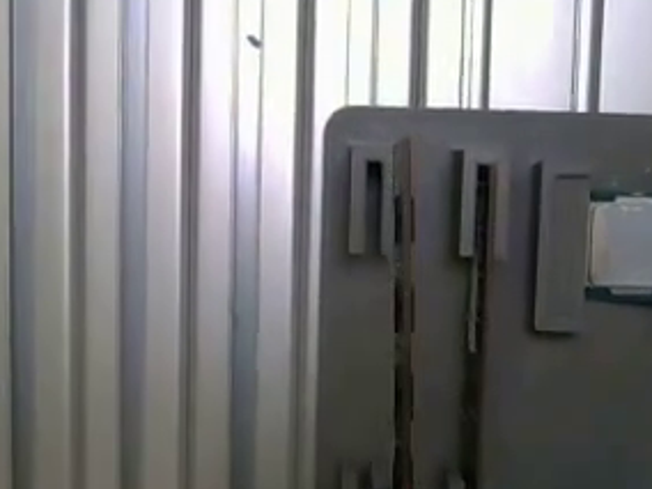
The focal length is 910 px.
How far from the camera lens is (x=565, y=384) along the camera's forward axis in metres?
0.318

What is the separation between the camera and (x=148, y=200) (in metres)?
0.322

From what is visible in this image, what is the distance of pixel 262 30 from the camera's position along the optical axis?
318 millimetres

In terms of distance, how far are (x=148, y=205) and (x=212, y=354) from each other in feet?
0.190

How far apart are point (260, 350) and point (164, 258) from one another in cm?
4.7

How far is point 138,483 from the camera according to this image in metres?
0.328

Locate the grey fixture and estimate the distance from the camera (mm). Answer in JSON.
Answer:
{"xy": [609, 444], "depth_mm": 320}

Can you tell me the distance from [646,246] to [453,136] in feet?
0.248

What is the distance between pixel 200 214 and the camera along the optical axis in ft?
1.058

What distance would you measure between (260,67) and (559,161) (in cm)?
10.8

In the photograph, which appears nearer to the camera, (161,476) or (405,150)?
(405,150)

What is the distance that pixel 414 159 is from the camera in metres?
0.310

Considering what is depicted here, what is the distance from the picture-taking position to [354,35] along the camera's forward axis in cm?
31.8

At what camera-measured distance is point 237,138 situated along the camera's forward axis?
1.052 ft

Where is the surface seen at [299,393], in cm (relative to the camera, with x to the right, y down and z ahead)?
(-0.9, 5.4, 32.6)

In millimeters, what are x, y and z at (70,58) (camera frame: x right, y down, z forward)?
(-89, -65, 319)
